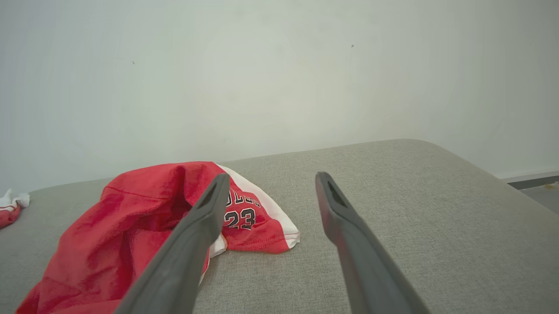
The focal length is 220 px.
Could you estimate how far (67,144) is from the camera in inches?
24.99

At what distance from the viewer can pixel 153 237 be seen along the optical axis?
20.8cm

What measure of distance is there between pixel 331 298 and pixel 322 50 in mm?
548

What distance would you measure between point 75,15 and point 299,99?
597 millimetres

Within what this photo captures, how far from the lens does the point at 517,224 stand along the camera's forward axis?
22.1cm

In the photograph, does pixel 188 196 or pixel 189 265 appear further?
pixel 188 196

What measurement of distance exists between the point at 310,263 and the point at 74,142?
803 millimetres

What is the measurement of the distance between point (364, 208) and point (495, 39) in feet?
2.087

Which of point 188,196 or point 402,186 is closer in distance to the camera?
point 188,196

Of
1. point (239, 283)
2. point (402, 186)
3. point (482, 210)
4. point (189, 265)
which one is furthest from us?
point (402, 186)

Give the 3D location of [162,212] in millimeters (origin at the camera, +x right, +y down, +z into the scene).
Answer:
(-116, 38, 211)

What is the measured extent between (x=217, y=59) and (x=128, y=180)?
0.443 m

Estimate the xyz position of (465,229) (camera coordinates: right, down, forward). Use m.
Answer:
(0.205, 0.061, 0.228)

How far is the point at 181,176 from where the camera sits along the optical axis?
218mm

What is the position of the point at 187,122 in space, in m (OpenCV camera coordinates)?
(-0.265, -0.149, 0.610)

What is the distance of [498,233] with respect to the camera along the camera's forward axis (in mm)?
216

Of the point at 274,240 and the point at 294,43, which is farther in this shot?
the point at 294,43

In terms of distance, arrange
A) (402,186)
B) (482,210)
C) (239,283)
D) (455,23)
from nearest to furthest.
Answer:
1. (239,283)
2. (482,210)
3. (402,186)
4. (455,23)

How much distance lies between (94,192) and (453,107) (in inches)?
35.73

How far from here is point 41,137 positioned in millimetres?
623

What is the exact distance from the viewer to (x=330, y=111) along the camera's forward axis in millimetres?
597

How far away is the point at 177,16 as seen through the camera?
1.629 ft

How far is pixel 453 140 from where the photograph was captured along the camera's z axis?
63.2cm
